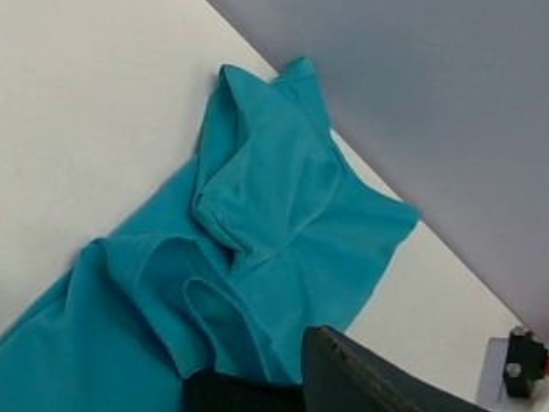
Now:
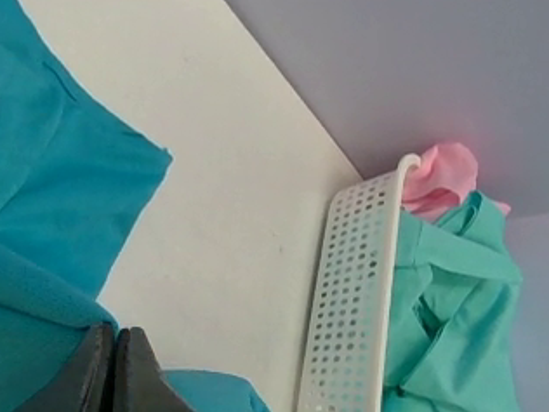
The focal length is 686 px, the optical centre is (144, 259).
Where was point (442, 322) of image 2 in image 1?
out of view
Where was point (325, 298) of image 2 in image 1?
out of view
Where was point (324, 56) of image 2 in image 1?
[494, 234]
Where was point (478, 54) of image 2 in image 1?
out of view
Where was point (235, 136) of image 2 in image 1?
[411, 315]
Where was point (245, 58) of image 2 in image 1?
[415, 240]
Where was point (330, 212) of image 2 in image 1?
hidden
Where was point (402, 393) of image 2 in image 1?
out of view
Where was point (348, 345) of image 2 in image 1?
out of view
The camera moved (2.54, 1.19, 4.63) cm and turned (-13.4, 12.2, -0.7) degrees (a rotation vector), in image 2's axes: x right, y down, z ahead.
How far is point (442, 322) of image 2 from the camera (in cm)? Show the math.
Match in image 1: out of view, so can't triangulate
Depth ~ 71.8 cm
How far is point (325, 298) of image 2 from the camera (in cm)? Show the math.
Match in image 1: out of view, so can't triangulate
Depth ~ 64.3 cm
